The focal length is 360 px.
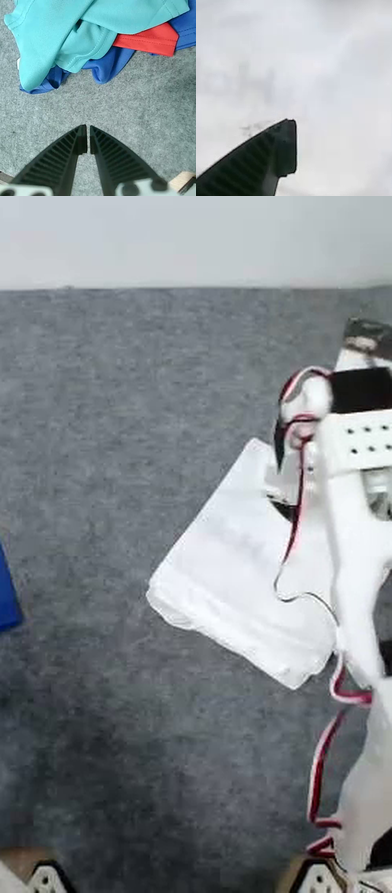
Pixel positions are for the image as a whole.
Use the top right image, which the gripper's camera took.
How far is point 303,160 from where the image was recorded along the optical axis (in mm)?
214

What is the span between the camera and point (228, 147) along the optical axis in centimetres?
21.7

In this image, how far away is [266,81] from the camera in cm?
19.8

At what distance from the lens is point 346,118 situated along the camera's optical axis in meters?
0.20

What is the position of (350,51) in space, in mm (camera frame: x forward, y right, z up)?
(183, 29, 24)

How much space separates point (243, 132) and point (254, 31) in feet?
0.20

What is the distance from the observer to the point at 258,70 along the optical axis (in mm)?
196

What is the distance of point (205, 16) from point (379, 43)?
9.2cm

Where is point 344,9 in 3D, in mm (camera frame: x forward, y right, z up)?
(176, 25, 44)

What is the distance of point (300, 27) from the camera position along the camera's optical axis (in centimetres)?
18.3

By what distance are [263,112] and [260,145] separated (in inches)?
3.46

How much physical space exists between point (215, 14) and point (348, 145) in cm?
10.3

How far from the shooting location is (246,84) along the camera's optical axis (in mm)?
200

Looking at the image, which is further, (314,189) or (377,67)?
(314,189)

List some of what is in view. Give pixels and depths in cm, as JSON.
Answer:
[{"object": "folded white shirt", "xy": [322, 34], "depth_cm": 18.2}]

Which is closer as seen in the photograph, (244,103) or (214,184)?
(214,184)

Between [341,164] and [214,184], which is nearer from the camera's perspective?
[214,184]

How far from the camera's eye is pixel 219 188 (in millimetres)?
98
